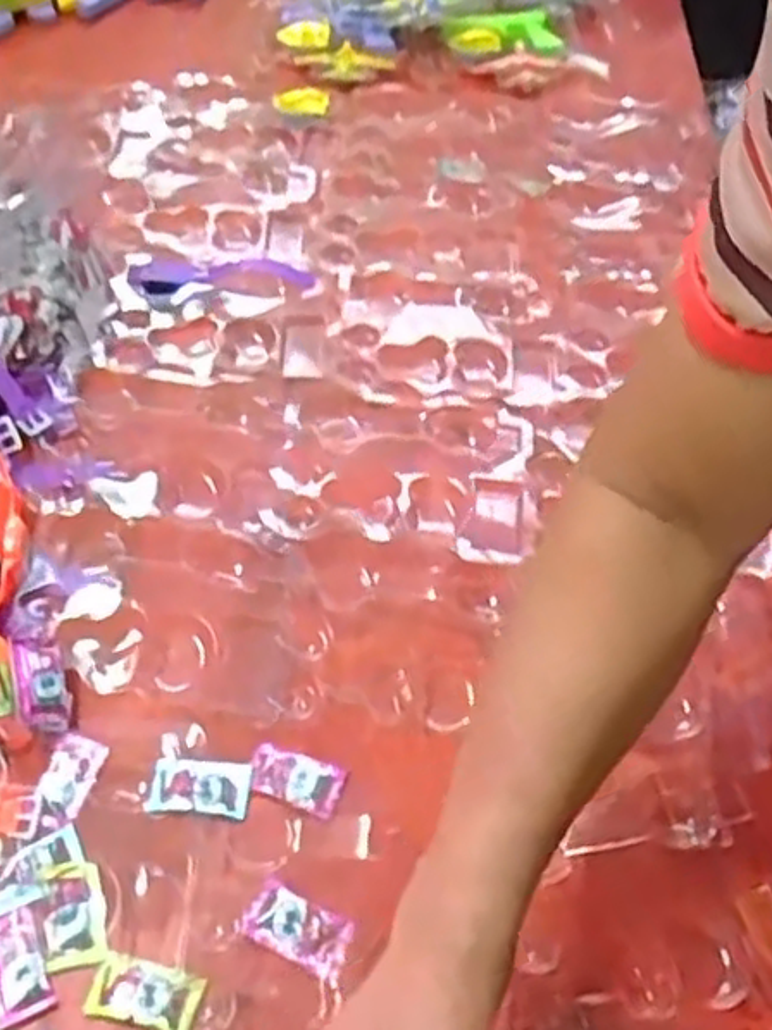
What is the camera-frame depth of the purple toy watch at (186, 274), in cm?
77.5
